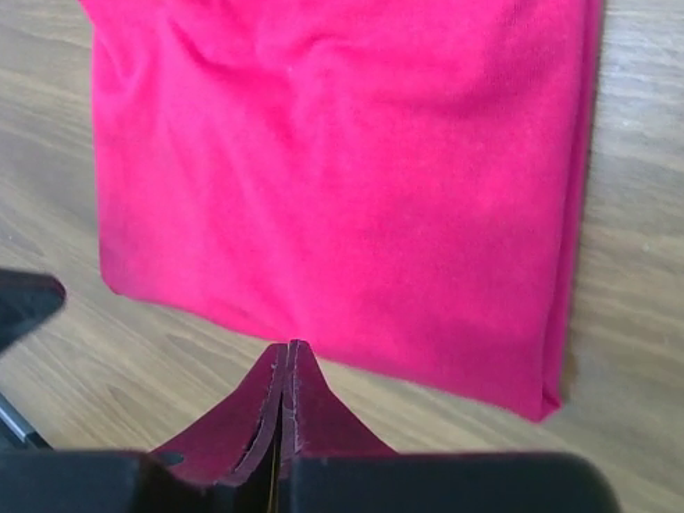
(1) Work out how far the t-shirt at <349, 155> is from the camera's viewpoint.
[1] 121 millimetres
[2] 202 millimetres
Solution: 2
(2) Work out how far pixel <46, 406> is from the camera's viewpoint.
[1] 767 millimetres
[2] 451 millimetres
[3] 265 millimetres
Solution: 2
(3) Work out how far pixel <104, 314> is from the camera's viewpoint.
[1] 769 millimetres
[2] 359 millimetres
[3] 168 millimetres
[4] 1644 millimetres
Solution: 2
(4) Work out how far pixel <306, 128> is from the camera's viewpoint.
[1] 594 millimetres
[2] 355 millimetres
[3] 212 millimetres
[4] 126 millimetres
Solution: 3
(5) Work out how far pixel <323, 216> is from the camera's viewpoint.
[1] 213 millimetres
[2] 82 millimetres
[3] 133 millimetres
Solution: 1
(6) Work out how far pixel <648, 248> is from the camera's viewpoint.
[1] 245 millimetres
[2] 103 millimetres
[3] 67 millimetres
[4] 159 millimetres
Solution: 4
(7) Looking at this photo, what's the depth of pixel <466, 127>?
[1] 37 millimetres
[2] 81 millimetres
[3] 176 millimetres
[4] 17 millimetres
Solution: 3
